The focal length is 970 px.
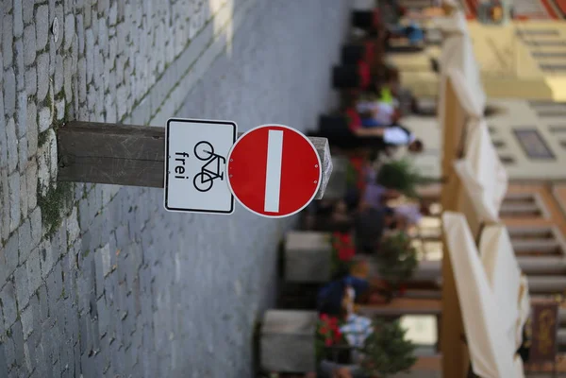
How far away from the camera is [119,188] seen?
5.34 metres

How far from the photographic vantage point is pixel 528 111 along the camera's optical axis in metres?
26.5

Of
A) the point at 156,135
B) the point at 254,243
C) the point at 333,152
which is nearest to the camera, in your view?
the point at 156,135

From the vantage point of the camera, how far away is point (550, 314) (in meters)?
11.5

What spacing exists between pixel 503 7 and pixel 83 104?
855 inches

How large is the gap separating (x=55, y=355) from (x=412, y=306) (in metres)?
9.07

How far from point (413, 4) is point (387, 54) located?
6940 mm

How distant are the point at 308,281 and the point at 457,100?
12.0ft

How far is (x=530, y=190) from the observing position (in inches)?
909

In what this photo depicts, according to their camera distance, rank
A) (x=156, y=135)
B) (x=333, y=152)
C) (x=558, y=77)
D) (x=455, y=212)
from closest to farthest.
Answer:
(x=156, y=135)
(x=455, y=212)
(x=333, y=152)
(x=558, y=77)

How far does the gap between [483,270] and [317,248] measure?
2741 mm

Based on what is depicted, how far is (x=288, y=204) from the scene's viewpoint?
4074 mm

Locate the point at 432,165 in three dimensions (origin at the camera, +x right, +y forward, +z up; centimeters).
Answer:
(328, 2127, 51)

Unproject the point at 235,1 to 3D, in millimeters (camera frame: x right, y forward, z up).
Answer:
(-429, 8734, 1688)

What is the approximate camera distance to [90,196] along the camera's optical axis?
15.9ft

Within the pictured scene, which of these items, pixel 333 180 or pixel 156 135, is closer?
pixel 156 135

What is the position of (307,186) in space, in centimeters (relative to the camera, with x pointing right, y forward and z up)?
(10, 406, 1)

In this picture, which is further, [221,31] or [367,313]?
[367,313]

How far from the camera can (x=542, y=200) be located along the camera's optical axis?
22.5 meters

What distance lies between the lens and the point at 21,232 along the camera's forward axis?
4016mm

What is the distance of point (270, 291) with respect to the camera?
1056cm

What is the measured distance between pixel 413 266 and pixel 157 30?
23.1 ft

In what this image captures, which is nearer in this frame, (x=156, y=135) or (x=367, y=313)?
(x=156, y=135)
